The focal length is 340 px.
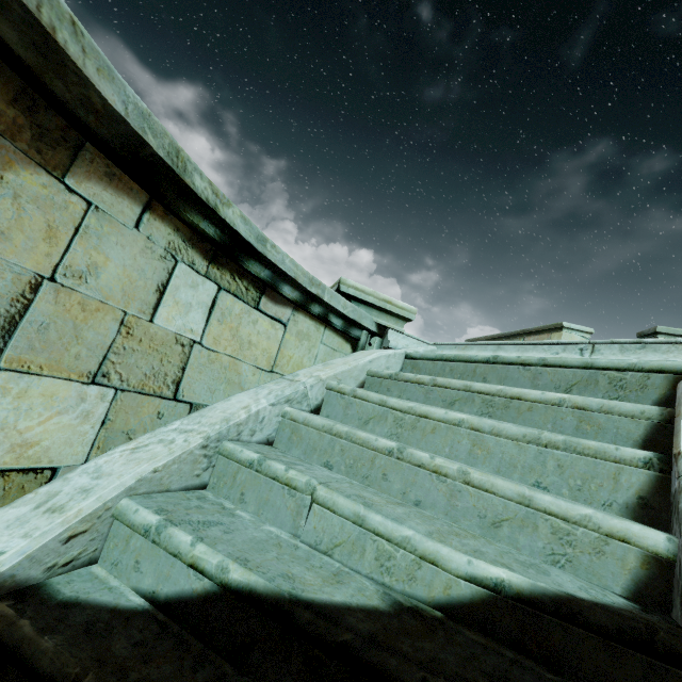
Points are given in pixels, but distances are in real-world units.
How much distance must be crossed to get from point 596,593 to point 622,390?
1.27 m

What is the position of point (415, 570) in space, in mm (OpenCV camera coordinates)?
(287, 890, 1321)

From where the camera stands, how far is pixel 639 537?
1242 mm

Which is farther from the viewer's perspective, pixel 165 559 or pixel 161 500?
pixel 161 500

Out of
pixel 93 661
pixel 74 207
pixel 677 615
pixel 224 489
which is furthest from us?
pixel 224 489

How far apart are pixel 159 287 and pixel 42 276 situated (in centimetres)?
56

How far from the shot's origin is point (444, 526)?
57.8 inches

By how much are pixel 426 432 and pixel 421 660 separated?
1223 millimetres

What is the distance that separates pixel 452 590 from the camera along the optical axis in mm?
1255

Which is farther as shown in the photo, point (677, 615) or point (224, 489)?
point (224, 489)

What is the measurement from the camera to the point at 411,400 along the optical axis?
2.66 meters

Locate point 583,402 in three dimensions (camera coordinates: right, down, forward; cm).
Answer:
(134, 34, 189)

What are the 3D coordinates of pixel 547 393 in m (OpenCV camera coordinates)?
(1.23, 0.31, 2.03)

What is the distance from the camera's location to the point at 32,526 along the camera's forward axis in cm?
124

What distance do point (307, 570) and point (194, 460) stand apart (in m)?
0.85

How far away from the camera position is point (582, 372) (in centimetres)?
219

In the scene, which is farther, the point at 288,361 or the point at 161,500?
the point at 288,361

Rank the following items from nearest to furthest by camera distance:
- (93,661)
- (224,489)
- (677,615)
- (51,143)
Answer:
(93,661), (677,615), (51,143), (224,489)

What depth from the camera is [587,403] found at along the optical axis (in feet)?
6.15

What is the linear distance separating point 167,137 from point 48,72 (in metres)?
0.49

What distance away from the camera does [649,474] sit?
1456 mm

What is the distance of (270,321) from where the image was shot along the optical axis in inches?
110

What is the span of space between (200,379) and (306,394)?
74cm
